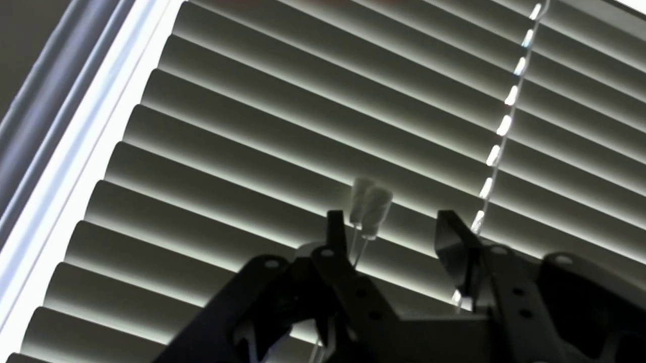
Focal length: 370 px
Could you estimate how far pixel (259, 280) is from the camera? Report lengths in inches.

Around 4.3 inches.

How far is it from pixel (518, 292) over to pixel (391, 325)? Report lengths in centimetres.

Around 3.7 centimetres.

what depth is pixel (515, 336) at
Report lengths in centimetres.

Around 7.9 centimetres.

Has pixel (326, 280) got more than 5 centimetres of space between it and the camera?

Yep.

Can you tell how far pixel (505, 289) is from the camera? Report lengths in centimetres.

Around 9.8 centimetres.

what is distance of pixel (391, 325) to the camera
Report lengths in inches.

Around 3.3 inches.

